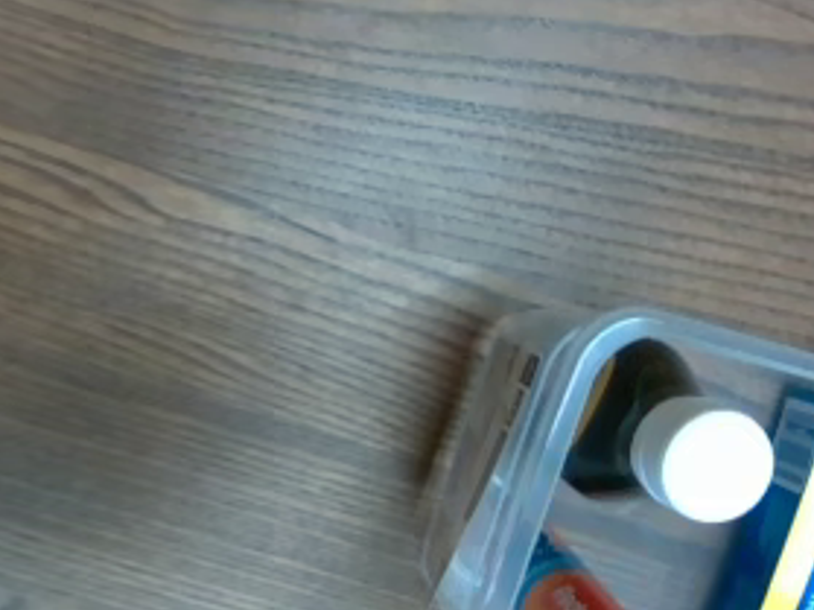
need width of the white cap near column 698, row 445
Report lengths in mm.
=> 35 mm
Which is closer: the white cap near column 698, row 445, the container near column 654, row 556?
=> the white cap
